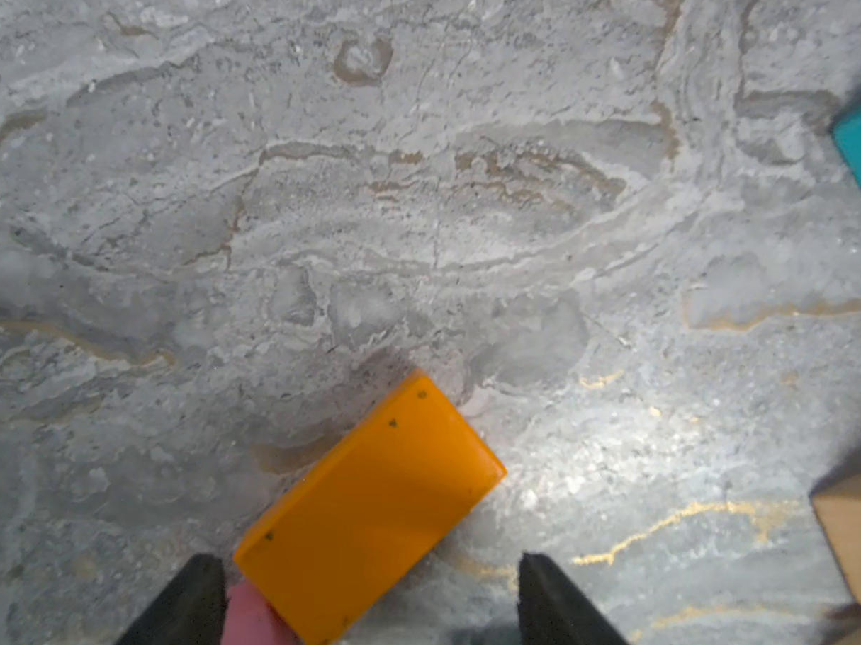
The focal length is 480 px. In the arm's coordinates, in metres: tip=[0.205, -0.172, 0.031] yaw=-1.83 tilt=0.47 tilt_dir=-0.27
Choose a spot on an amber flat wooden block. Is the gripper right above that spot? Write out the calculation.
Amber flat wooden block: at (368, 505)
Going straight down, the gripper lands at: (372, 556)
Offset right in the image ≈ -0.001 m
Offset up in the image ≈ 0.011 m
Image right, in the arm's axes = (cos(yaw), sin(yaw)) = (cos(-1.83), sin(-1.83)) = (-0.256, -0.967)
Image up, in the arm's axes = (-sin(yaw), cos(yaw)) = (0.967, -0.256)
Move = offset right × image right + offset up × image up = -0.001 × (-0.256, -0.967) + 0.011 × (0.967, -0.256) = (0.011, -0.002) m
New position = tip + move = (0.205, -0.172) + (0.011, -0.002) = (0.216, -0.174) m
Length of the move = √(0.011² + (-0.002)²) = 0.011 m
Lined up (within 0.02 m)? 0.011 < 0.02, so yes
